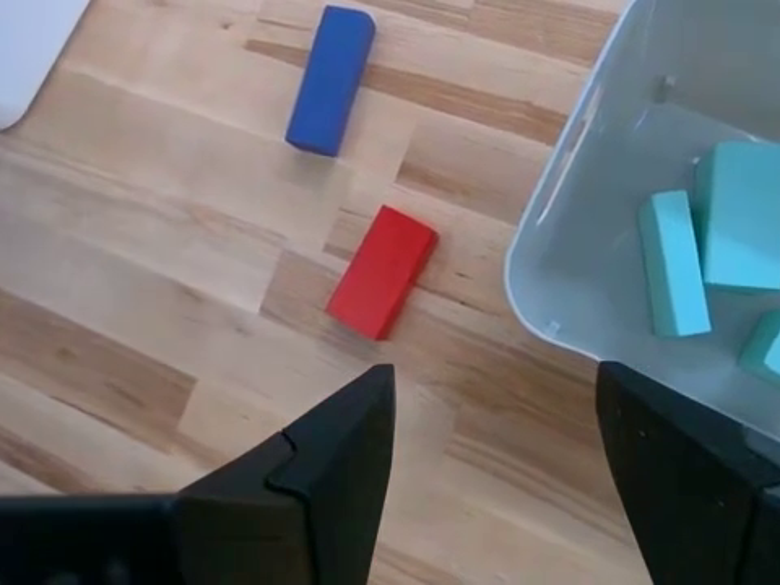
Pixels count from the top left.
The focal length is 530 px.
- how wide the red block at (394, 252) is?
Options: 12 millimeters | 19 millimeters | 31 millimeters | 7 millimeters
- 31 millimeters
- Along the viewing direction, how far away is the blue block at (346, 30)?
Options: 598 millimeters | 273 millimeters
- 273 millimeters
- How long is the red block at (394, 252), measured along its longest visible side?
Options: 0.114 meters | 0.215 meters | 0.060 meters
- 0.060 meters
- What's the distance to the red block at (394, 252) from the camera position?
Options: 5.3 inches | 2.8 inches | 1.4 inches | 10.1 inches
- 10.1 inches
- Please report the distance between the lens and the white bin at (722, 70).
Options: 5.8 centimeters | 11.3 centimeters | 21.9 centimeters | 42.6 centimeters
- 21.9 centimeters
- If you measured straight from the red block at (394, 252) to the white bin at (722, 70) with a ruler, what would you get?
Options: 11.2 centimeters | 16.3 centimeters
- 16.3 centimeters
